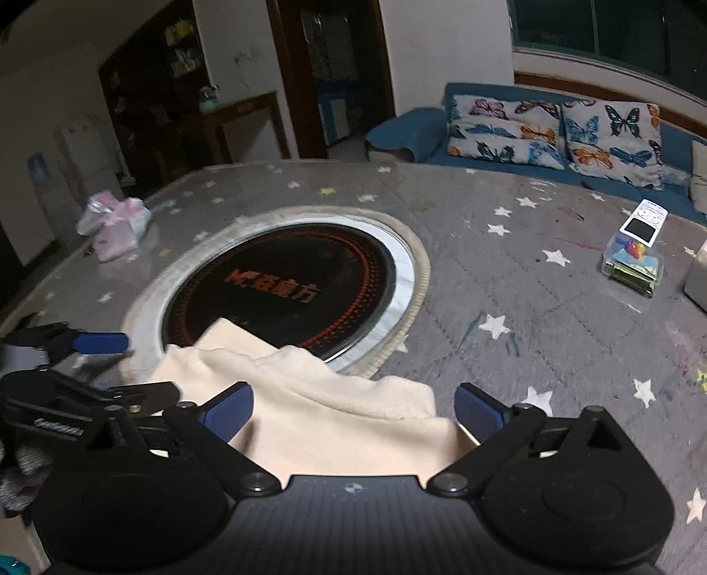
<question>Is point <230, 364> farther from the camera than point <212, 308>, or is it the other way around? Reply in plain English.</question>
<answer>That would be point <212, 308>.</answer>
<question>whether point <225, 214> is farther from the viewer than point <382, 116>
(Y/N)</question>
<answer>N</answer>
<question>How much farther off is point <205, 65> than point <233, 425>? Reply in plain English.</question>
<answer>by 207.9 cm</answer>
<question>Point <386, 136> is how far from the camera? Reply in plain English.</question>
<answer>Estimated at 124.7 cm.</answer>
